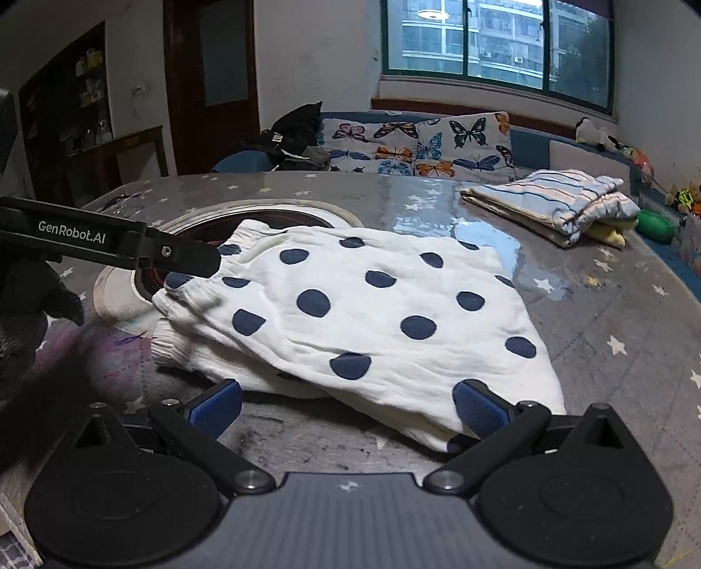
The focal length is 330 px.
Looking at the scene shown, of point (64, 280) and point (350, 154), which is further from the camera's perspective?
point (350, 154)

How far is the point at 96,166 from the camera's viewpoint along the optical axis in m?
1.741

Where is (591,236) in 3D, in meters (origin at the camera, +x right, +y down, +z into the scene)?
(0.334, -0.072, 0.371)

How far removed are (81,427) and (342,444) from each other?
0.407ft

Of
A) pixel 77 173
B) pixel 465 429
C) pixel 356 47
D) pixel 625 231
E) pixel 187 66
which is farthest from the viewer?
pixel 77 173

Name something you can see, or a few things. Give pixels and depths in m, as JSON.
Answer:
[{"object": "polka-dot garment", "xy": [371, 314], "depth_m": 0.190}, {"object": "tabletop", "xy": [617, 314], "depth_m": 0.237}]

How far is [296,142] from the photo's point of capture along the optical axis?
68.81 inches

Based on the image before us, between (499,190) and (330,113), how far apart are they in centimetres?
173.6

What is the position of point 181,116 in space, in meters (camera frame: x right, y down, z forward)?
(-1.385, -1.410, 2.250)

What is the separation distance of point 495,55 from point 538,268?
2.727 meters

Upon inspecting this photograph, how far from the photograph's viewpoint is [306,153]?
1.627 m

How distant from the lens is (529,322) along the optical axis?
19.5 cm

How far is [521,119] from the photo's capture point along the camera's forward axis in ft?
6.340

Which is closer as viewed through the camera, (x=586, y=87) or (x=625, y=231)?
(x=625, y=231)

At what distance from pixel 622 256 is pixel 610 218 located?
0.053 metres

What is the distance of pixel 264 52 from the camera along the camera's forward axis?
1.828 meters

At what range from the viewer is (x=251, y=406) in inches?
6.85

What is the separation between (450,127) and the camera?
1.673 m
